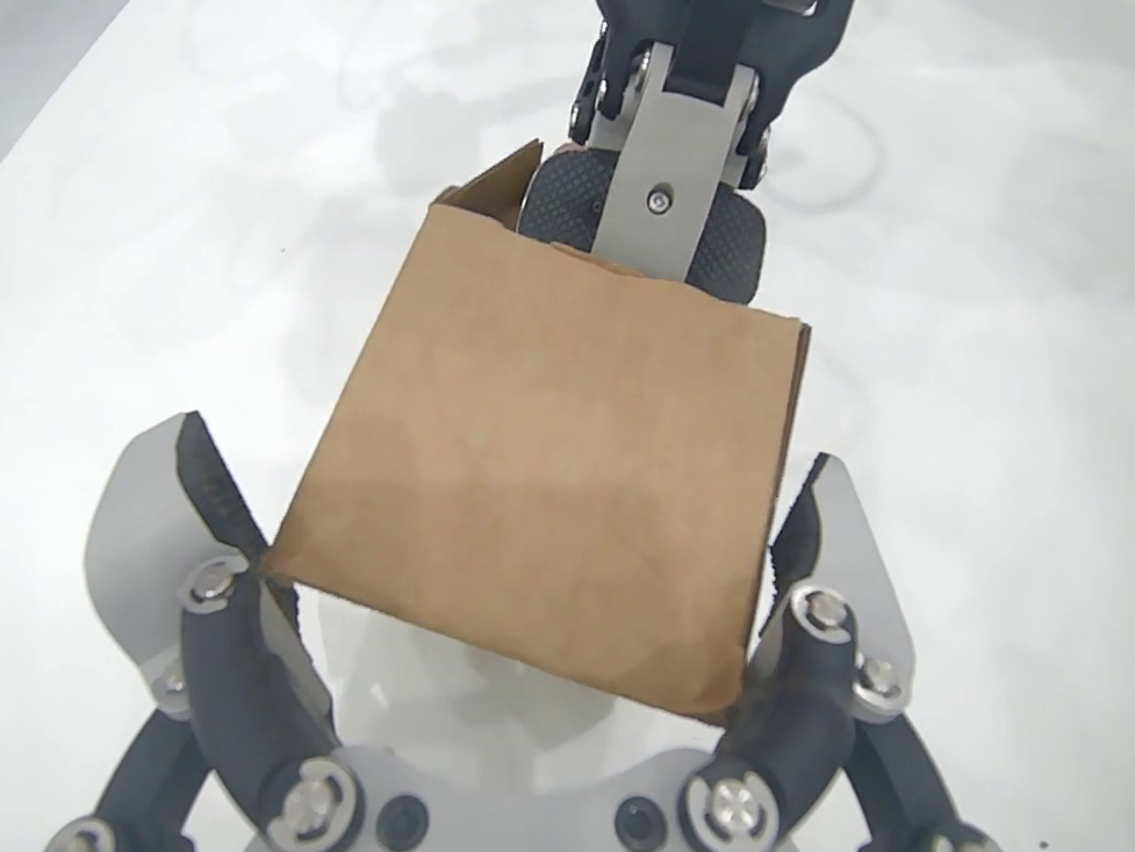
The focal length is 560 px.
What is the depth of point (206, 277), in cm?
19.9
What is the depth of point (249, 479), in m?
0.176
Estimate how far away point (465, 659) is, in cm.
16.2
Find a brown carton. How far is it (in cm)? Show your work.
Pixel: (565, 462)
Opposite edges: (362, 353), (773, 502)
Size in pixels = sqrt((773 - 362)^2 + (502 - 353)^2) = 437 px
Actual size: about 8.1 cm
Distance = focal length * actual size / size in pixels = 560 * 8.1 / 437 = 10.4 cm
